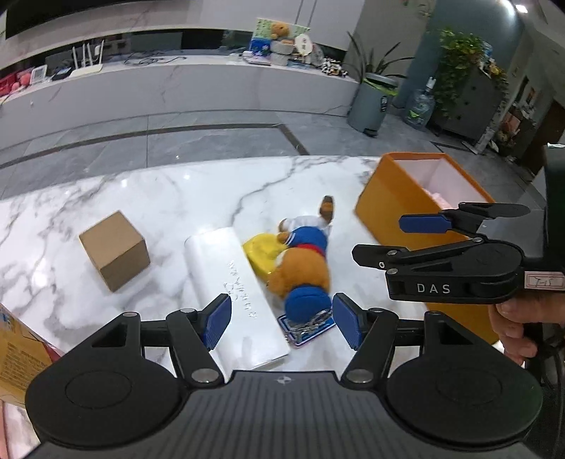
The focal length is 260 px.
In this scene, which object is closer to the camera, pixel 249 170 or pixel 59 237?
pixel 59 237

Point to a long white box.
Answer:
[236, 293]

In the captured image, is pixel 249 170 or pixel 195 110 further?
pixel 195 110

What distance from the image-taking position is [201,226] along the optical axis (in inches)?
12.29

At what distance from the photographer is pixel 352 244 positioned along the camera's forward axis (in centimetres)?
35.5

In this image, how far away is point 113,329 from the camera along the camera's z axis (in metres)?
0.074

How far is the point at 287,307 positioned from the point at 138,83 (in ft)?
4.642

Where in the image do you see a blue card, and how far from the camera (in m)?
[307,328], 0.235 m

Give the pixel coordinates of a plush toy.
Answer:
[300, 268]

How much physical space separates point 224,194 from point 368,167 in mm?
309

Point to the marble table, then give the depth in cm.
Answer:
(159, 197), 32.7 cm

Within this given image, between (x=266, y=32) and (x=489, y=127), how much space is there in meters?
3.141

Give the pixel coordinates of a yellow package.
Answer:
(17, 346)

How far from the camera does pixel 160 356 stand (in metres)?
0.203

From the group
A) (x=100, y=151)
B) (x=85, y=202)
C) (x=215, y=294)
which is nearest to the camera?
(x=215, y=294)

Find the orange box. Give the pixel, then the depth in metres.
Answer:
(384, 204), 0.347 metres

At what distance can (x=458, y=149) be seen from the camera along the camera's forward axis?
2310 millimetres

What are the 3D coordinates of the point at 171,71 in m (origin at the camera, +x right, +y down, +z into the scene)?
(-0.588, -0.858, 1.090)

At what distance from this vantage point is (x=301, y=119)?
156.6 cm

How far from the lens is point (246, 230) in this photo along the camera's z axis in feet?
1.070

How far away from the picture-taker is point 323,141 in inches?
56.16

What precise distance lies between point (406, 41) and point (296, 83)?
1.221m

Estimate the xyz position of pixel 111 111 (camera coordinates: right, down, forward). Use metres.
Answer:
(-0.941, -0.676, 1.089)
